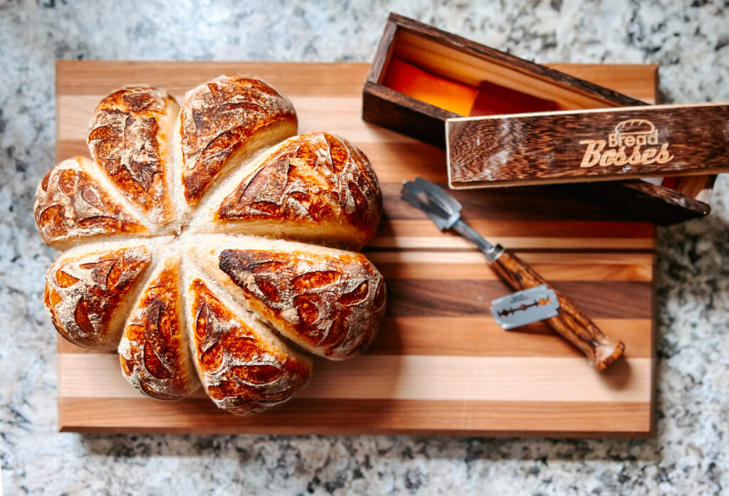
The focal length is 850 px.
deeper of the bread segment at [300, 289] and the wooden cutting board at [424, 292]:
the wooden cutting board
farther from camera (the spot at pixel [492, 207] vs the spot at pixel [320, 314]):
the spot at pixel [492, 207]
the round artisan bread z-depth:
495mm
